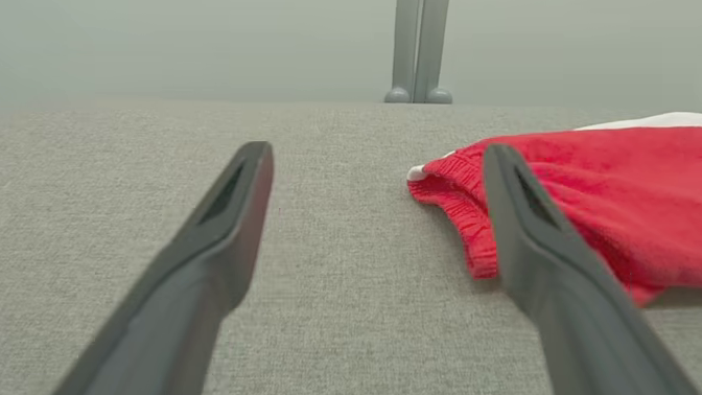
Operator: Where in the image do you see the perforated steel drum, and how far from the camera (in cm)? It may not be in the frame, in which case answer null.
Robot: null
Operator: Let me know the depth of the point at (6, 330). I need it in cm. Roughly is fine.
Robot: Approx. 25 cm
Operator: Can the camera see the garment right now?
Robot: Yes
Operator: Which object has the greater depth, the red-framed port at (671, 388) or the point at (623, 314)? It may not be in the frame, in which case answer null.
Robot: null
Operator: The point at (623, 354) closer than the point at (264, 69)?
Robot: Yes
